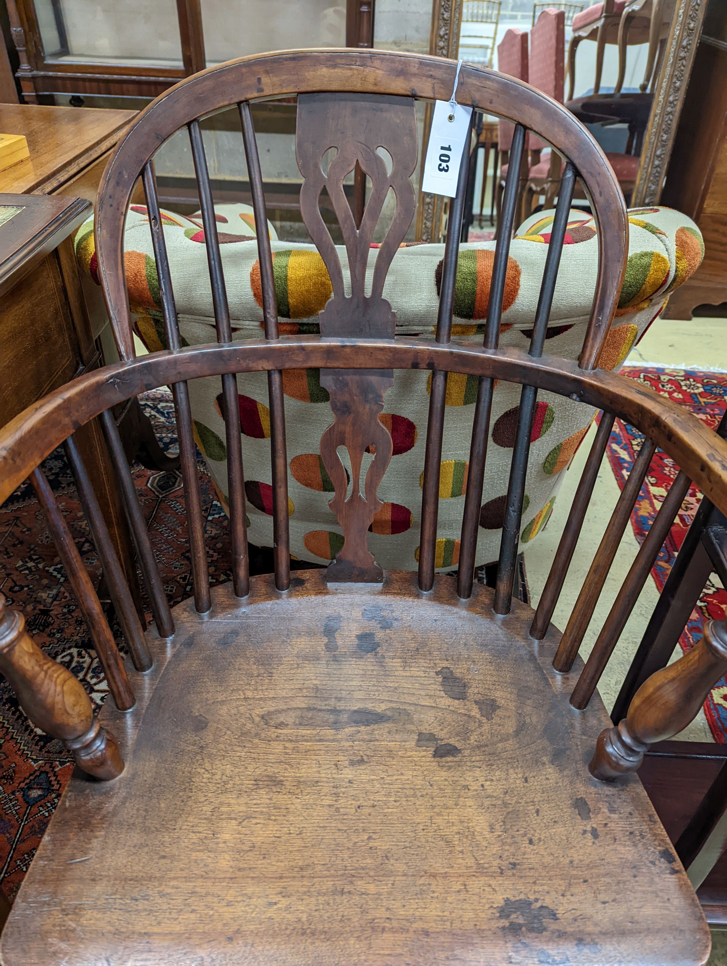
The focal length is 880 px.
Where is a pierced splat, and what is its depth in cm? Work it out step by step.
Position in the image: (357, 306)
Edges: (357, 94), (357, 581)
Size in the image = 581 - 94 = 487 px
Real size ≈ 43.9 cm
Distance from the camera = focal length * real size / size in the image = 880 * 43.9 / 487 = 79.3 cm
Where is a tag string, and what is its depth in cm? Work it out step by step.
Position in the image: (455, 92)
Edges: (450, 120), (460, 60)
Size in the image = sqrt((460 - 450)^2 + (120 - 60)^2) = 61 px
Real size ≈ 5.2 cm
Distance from the camera = focal length * real size / size in the image = 880 * 5.2 / 61 = 75.0 cm
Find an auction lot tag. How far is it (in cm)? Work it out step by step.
Position in the image: (445, 148)
Edges: (437, 193), (453, 100)
Size in the image = sqrt((453 - 437)^2 + (193 - 100)^2) = 94 px
Real size ≈ 8.2 cm
Distance from the camera = focal length * real size / size in the image = 880 * 8.2 / 94 = 76.8 cm
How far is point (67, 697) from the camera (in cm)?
66.3
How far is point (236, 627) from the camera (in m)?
0.87
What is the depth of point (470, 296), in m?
0.88
